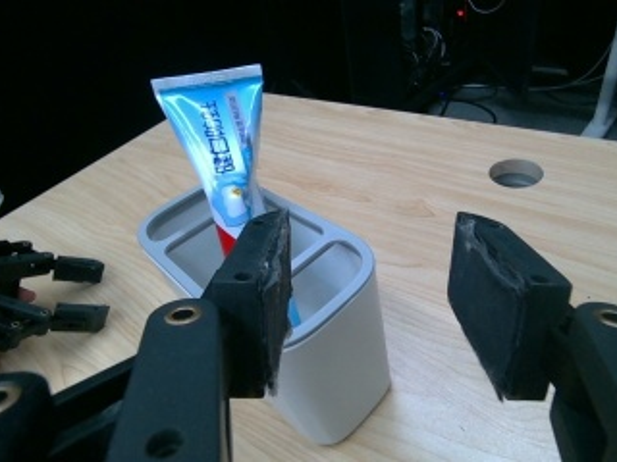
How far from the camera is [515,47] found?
55.84 inches

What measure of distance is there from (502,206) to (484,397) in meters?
0.185

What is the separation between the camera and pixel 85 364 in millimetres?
346

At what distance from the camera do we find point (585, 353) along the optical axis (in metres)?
0.060

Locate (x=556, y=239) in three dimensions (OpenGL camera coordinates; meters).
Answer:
(0.200, -0.007, -0.323)

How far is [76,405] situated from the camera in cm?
6.4

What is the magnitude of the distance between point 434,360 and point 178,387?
250 mm

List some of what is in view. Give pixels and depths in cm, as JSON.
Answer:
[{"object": "holder", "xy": [334, 337], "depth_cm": 19.1}, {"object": "tube", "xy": [220, 145], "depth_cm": 22.7}]

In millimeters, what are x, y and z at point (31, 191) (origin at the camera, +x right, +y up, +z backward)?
(-590, 85, -933)

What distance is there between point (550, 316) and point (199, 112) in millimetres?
204

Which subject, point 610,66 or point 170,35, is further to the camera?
point 610,66

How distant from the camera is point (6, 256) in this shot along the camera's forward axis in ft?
1.211

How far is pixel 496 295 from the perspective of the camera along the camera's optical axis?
0.255ft

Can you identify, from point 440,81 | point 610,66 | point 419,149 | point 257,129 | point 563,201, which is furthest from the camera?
point 440,81

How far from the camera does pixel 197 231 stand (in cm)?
25.8

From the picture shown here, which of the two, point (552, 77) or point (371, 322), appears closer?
point (371, 322)

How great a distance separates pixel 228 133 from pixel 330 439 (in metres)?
0.185

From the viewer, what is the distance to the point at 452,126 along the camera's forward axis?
0.487 metres
